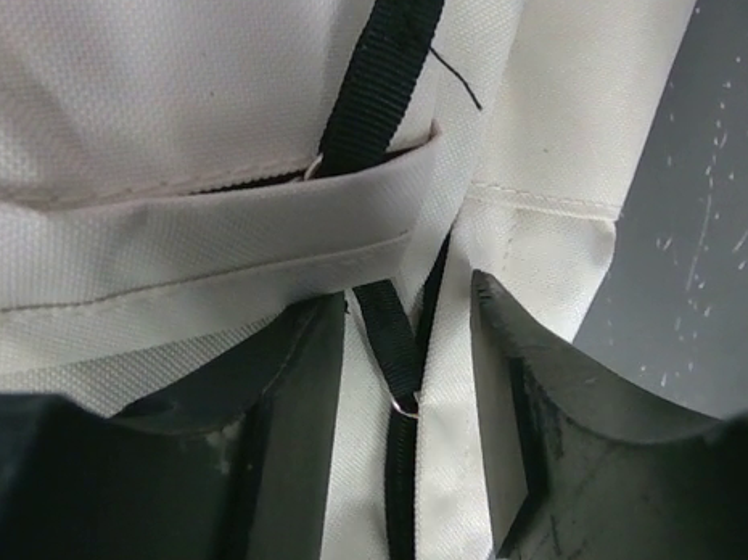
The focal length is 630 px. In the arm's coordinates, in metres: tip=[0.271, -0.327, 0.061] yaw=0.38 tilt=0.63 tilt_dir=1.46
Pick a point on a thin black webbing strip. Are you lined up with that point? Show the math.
Thin black webbing strip: pixel (390, 362)
Going straight down, the gripper lands at: (404, 289)
Offset right in the image ≈ -0.008 m
Offset up in the image ≈ -0.011 m
Image right, in the arm's axes = (cos(yaw), sin(yaw)) = (cos(0.38), sin(0.38)) = (0.929, 0.371)
Image up, in the arm's axes = (-sin(yaw), cos(yaw)) = (-0.371, 0.929)
Move = offset right × image right + offset up × image up = -0.008 × (0.929, 0.371) + (-0.011) × (-0.371, 0.929) = (-0.003, -0.013) m
New position = tip + move = (0.271, -0.327) + (-0.003, -0.013) = (0.268, -0.340) m
Distance to move = √((-0.003)² + (-0.013)²) = 0.013 m
Lined up (within 0.02 m)? 0.013 < 0.02, so yes
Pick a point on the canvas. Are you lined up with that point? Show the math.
Canvas: pixel (168, 15)
Going straight down, the gripper lands at: (404, 289)
Offset right in the image ≈ -0.044 m
Offset up in the image ≈ 0.064 m
Image right, in the arm's axes = (cos(yaw), sin(yaw)) = (cos(0.38), sin(0.38)) = (0.929, 0.371)
Image up, in the arm's axes = (-sin(yaw), cos(yaw)) = (-0.371, 0.929)
Move = offset right × image right + offset up × image up = -0.044 × (0.929, 0.371) + 0.064 × (-0.371, 0.929) = (-0.065, 0.043) m
New position = tip + move = (0.271, -0.327) + (-0.065, 0.043) = (0.206, -0.284) m
Distance to move = √((-0.065)² + 0.043²) = 0.078 m
Lined up (within 0.02 m)? 0.078 ≥ 0.02, so no
